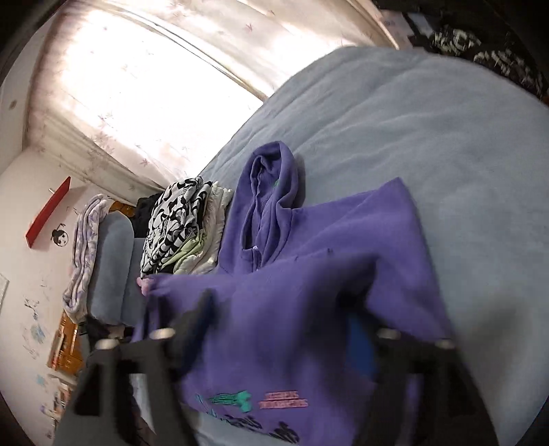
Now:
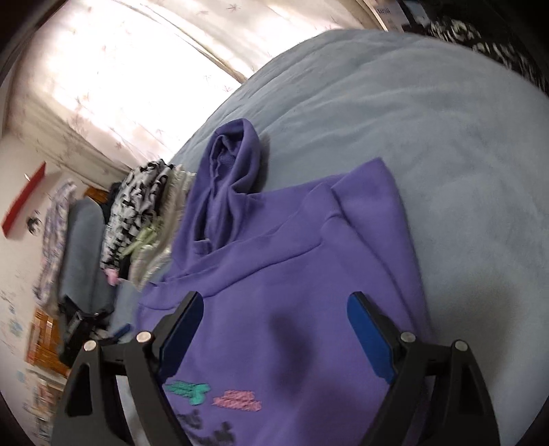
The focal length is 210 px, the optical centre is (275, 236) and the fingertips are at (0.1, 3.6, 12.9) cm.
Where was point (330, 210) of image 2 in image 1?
[364, 221]
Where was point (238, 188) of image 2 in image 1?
[284, 204]
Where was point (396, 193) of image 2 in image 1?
[413, 206]
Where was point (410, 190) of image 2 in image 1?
[422, 202]
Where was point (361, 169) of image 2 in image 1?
[384, 187]
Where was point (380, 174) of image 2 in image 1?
[400, 191]
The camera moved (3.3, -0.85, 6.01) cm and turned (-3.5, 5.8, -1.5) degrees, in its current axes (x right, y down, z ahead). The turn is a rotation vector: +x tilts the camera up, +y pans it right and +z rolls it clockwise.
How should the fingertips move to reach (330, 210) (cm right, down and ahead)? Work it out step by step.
In image 1: (364, 221)
Lens distortion: too large to triangulate
Depth by eye ≈ 18.1 cm
Right of the camera ≈ 4.9 cm
Down from the camera ≈ -2.3 cm
From the fingertips = (right, down, depth) − fingertips = (4.9, -2.3, 18.1) − (0.1, 3.6, 12.9) = (4.8, -5.9, 5.2) cm
Would the fingertips close on that exact spot? no
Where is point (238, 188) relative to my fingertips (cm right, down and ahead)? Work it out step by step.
In image 1: (284, 204)
Lens distortion: small
Without the rotation = (284, 204) rotated by (3.5, -5.8, 1.5) degrees = (264, 191)
Parallax in x = 264 − 238 = 26 px
Pixels from centre = 264 − 275 = -11 px
Depth = (focal length × move right − pixels from centre × move ahead) / parallax = (210 × 3.3 − (-11) × 6.01) / 26 = (693 − (-66.11)) / 26 = 759.11 / 26 = 29.2 cm
Right of the camera = (x − centre x) × depth / focal length = (238 − 275) × 29.2 / 210 = -5.1 cm
Down from the camera = (y − centre y) × depth / focal length = (188 − 236) × 29.2 / 210 = -6.7 cm
From the fingertips = (right, down, depth) − fingertips = (-5.1, -6.7, 29.2) − (0.1, 3.6, 12.9) = (-5.2, -10.3, 16.3) cm
Would the fingertips close on that exact spot? no
